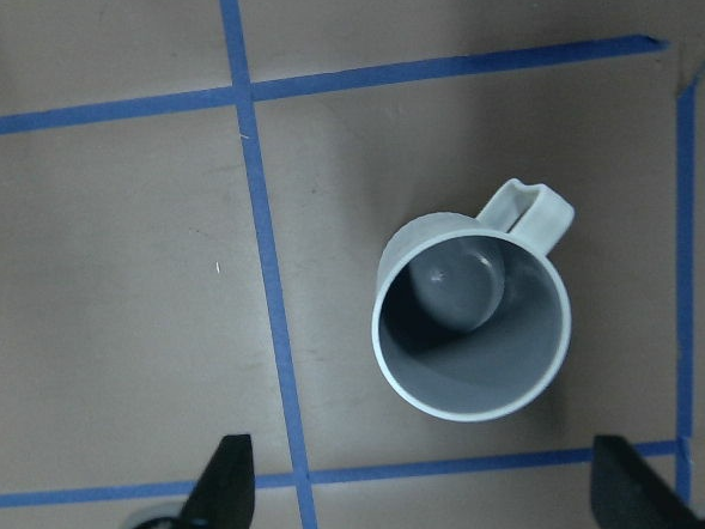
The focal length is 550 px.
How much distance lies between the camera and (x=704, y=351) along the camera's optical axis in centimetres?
32.7

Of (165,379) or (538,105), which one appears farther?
(165,379)

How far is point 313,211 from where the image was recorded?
1.052 ft

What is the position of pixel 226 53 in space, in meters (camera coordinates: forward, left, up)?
(0.305, 0.068, 0.115)

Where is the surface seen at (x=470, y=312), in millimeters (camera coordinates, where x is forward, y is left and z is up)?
(327, -70, -29)

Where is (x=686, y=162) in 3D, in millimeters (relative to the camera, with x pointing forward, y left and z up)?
(306, -186, 57)

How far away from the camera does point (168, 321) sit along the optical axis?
338 mm

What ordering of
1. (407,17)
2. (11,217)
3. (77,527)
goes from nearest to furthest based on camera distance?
(407,17) < (11,217) < (77,527)

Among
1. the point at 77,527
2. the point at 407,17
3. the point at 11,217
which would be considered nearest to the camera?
the point at 407,17

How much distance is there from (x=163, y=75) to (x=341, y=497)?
0.276m

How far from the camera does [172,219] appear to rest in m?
0.325

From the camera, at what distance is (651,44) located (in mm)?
294

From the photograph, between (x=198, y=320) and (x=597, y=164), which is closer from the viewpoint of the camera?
(x=597, y=164)

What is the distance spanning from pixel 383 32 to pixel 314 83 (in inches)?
1.80

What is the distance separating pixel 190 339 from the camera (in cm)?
33.9

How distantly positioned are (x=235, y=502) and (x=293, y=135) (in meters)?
0.223

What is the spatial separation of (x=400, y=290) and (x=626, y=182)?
0.141 meters

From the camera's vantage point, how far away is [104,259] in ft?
1.086

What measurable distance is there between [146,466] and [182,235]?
0.154 meters

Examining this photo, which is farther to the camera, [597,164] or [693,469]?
[693,469]

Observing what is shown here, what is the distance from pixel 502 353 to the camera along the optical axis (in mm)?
282

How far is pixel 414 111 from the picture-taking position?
0.307m

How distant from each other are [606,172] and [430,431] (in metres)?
0.186
